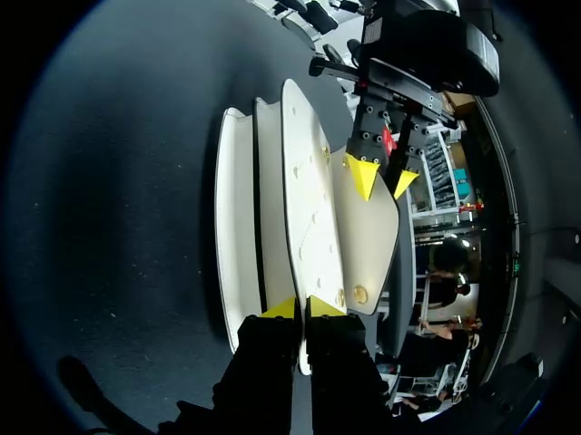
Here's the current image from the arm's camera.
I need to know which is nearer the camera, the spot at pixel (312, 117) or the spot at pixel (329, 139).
The spot at pixel (312, 117).

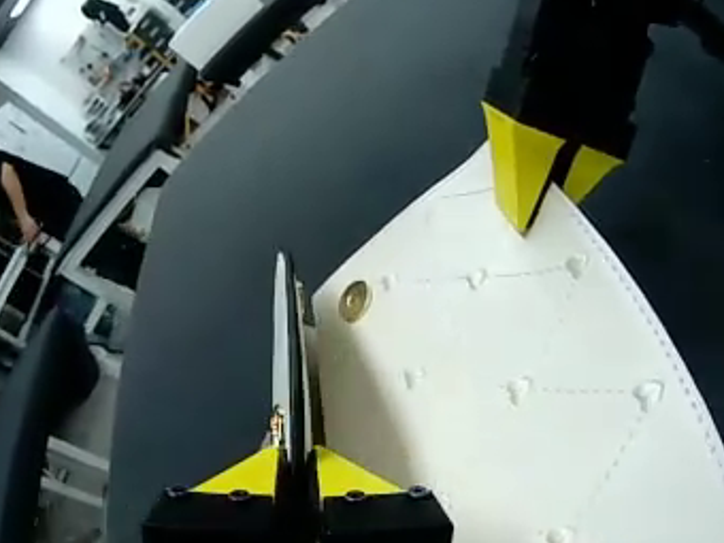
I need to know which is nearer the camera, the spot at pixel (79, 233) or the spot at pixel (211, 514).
The spot at pixel (211, 514).

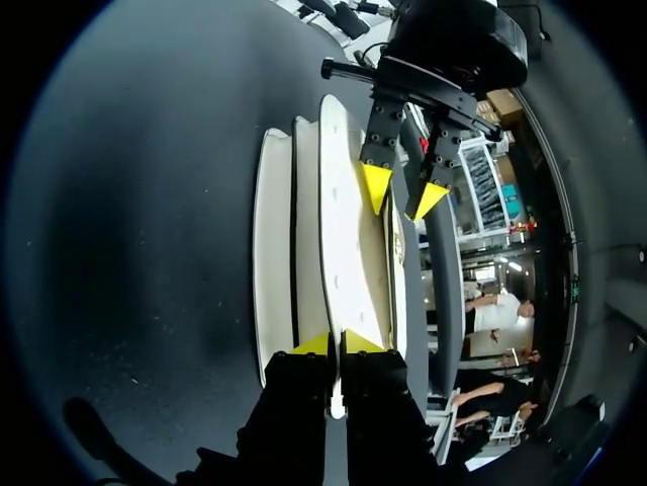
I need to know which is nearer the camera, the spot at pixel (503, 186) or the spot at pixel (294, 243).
The spot at pixel (294, 243).

